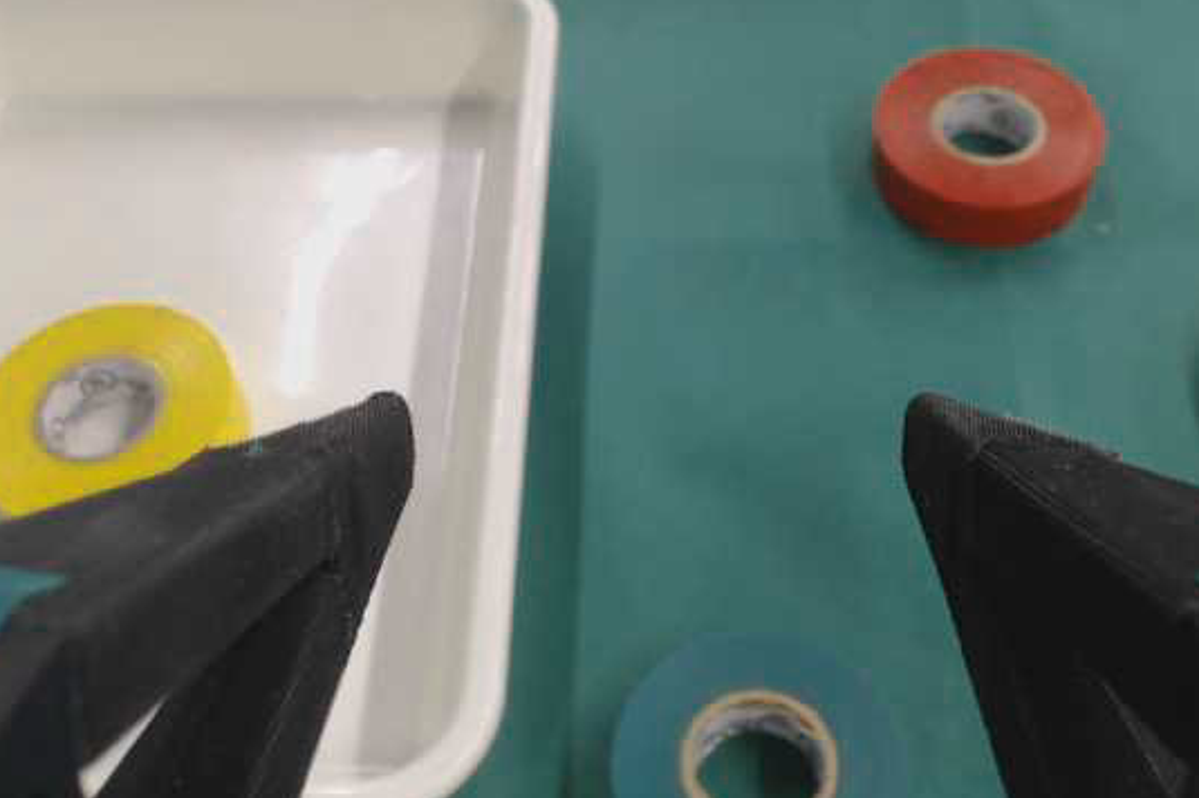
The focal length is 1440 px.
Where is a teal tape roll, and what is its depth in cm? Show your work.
Pixel: (729, 684)
Opposite edges: (615, 744), (899, 744)
Size in pixels = 899 - 615 = 284 px
Physical size ≈ 7.0 cm
Depth = focal length · physical size / size in pixels = 1440 · 7.0 / 284 = 35.5 cm
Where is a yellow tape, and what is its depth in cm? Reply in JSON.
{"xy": [115, 393], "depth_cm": 42.8}
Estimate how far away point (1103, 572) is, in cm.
10.6
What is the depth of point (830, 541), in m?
0.40
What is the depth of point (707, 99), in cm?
51.2
